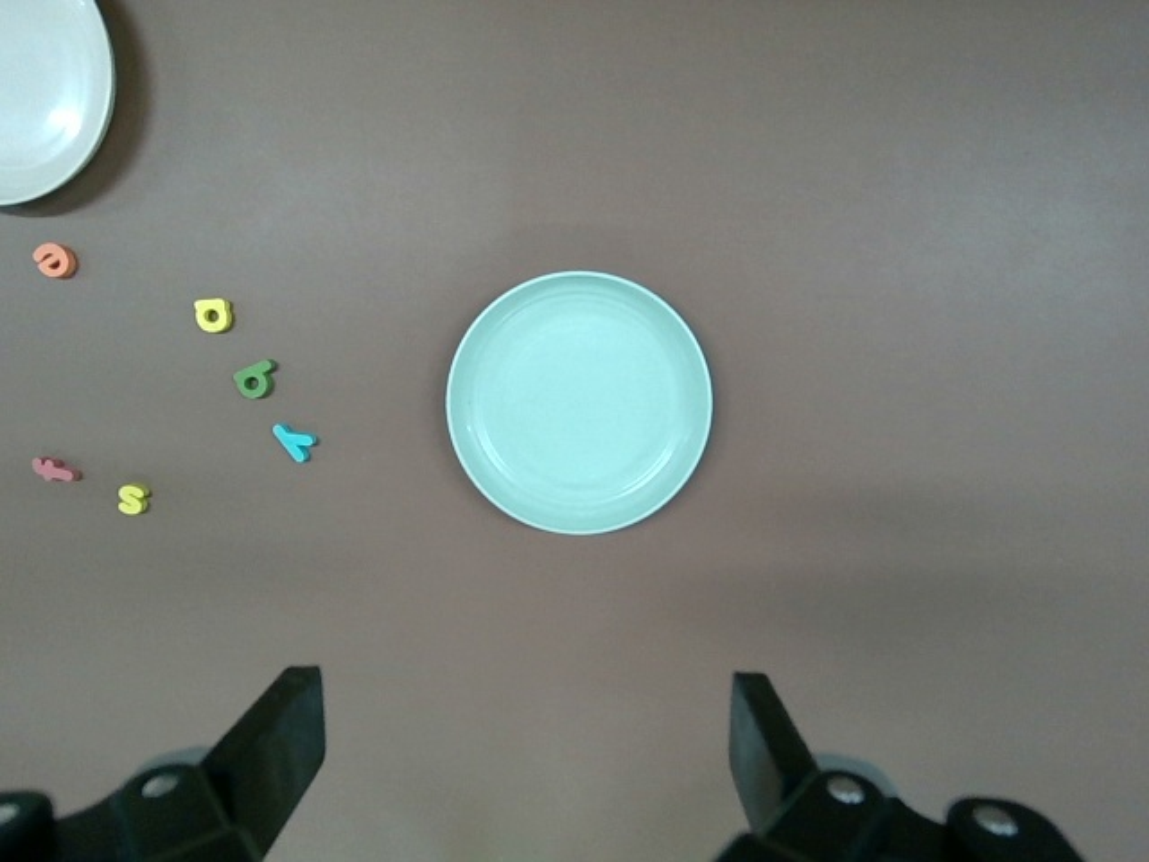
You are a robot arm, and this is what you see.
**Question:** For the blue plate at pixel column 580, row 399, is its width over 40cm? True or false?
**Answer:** false

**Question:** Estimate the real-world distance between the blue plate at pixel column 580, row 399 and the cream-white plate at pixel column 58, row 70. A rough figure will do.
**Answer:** about 45cm

